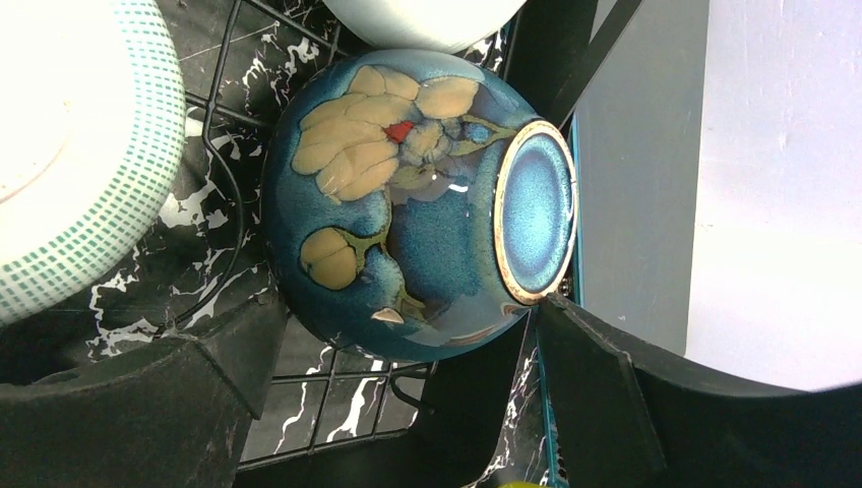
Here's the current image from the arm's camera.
Wider than 0.23 metres? I mean the dark teal bowl located at 420,195. Reply YES or NO.
NO
Please tell me the depth of the dark teal bowl located at 420,195 as seen from the camera. Give it in metres. Roughly is fine.
Looks like 0.12 metres.
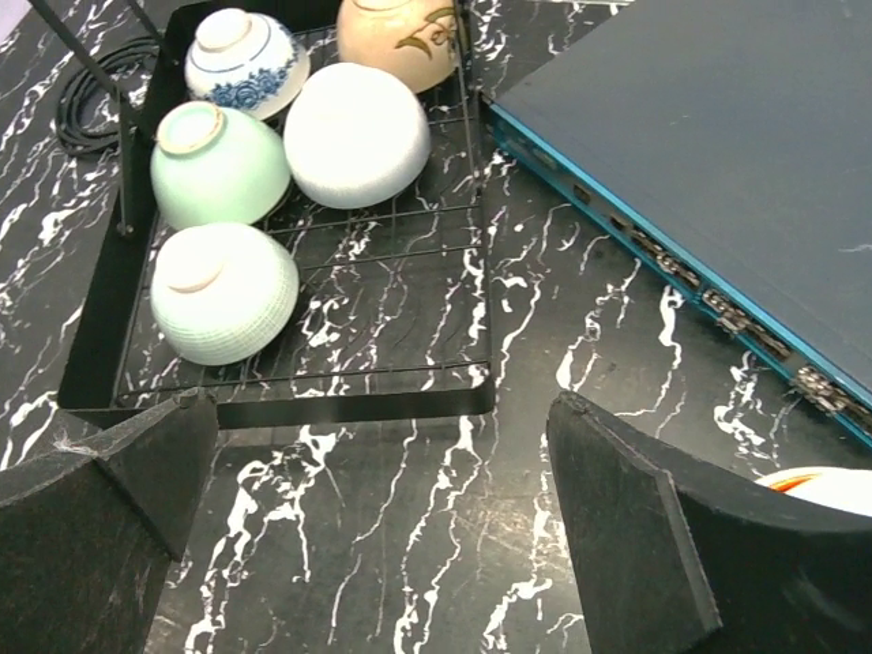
Wider than 0.2 metres? I mean the bowl located at 357,135. Reply YES or NO.
NO
Please tell me the depth of the bowl located at 357,135 as seen from the camera. Give it in metres. Roughly is fine.
Looks like 0.43 metres.
